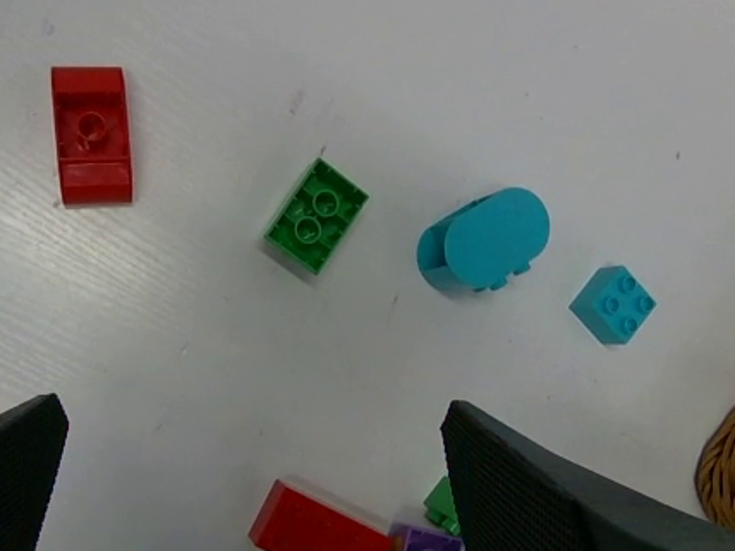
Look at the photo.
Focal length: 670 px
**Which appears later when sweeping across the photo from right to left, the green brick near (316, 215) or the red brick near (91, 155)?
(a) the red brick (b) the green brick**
a

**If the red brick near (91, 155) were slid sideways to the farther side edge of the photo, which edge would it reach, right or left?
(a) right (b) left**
a

